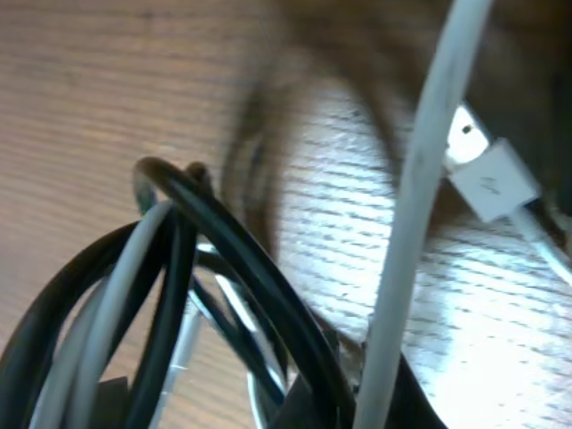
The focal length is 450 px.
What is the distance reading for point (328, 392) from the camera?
7.3 centimetres

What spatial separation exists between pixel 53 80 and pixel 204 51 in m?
0.060

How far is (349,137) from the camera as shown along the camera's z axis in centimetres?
10.6

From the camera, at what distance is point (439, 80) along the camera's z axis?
0.239 ft

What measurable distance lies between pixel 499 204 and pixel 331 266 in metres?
0.049

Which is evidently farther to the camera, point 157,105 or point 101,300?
point 157,105

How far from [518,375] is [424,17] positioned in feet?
0.296

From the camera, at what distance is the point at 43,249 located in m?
0.190

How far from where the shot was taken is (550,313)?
0.098 m

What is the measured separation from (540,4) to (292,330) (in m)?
0.075

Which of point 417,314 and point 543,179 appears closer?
point 543,179

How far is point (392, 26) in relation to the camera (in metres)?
0.092

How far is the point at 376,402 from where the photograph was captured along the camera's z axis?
6.8 cm

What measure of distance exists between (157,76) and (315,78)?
48 millimetres

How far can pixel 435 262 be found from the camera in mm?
108

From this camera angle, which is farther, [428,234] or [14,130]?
[14,130]

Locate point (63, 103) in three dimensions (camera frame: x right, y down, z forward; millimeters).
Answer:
(-69, -35, 150)

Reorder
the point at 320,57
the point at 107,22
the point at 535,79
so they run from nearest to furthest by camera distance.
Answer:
the point at 535,79 → the point at 320,57 → the point at 107,22

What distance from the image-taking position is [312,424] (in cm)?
6.4

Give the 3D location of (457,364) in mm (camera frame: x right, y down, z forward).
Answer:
(46, 41, 116)

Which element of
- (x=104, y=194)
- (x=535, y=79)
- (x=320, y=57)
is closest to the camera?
(x=535, y=79)

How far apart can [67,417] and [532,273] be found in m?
0.102

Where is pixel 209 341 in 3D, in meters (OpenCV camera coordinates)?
(-0.026, 0.045, 0.163)
